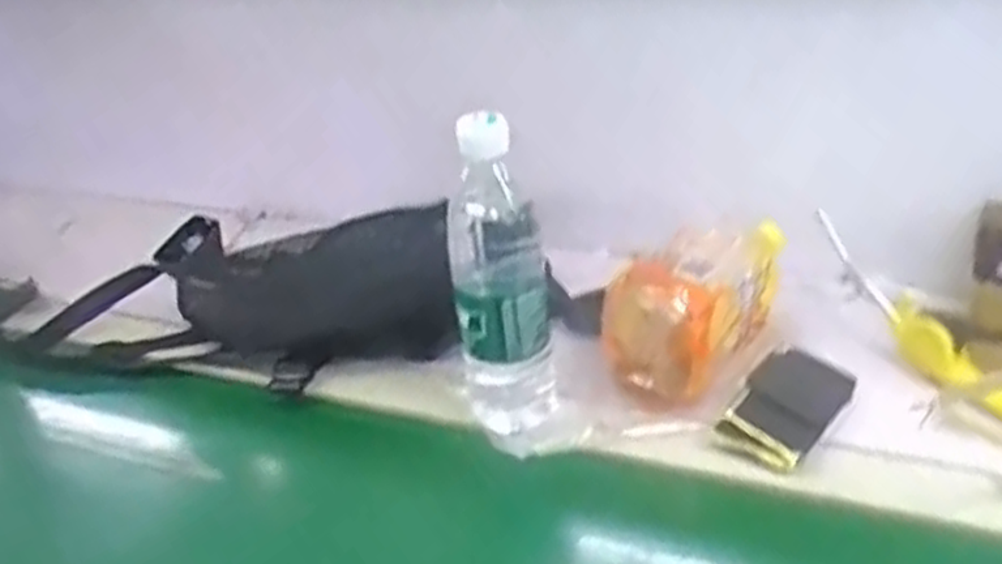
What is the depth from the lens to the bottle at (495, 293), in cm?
65.6
